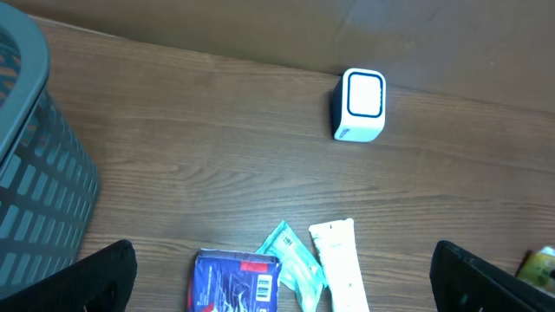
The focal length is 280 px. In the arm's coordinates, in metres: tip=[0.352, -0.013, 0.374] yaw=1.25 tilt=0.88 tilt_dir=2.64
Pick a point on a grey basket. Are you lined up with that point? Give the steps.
Grey basket: at (48, 173)
Going straight down, the gripper lands at: (225, 272)
Gap right in the picture ≈ -0.192 m
Gap up in the picture ≈ 0.088 m
Picture right, in the arm's axes = (cos(yaw), sin(yaw)) = (cos(1.25), sin(1.25)) = (0.315, 0.949)
Picture up, in the arm's axes = (-sin(yaw), cos(yaw)) = (-0.949, 0.315)
Move = gap right × picture right + gap up × picture up = -0.192 × (0.315, 0.949) + 0.088 × (-0.949, 0.315) = (-0.144, -0.154) m
Goal = tip + move = (0.352, -0.013) + (-0.144, -0.154) = (0.208, -0.167) m
Distance to move = √((-0.144)² + (-0.154)²) = 0.211 m
Lined up (within 0.02 m)? 0.211 ≥ 0.02, so no
